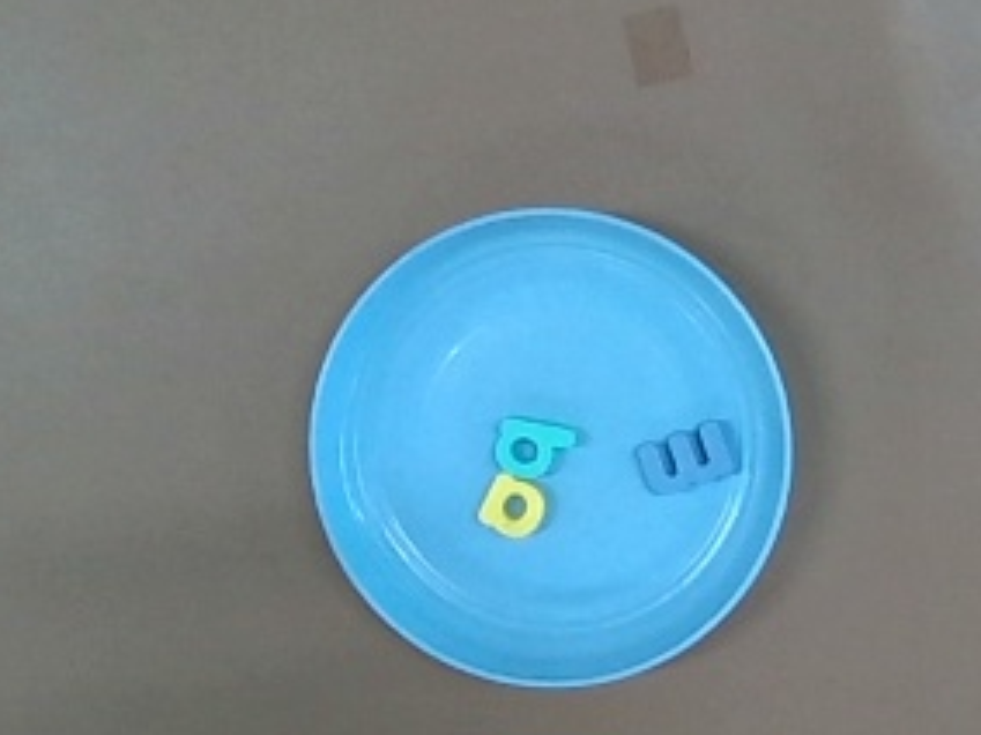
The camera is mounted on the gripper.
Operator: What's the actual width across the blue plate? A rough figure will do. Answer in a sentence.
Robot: It measures about 8 in.
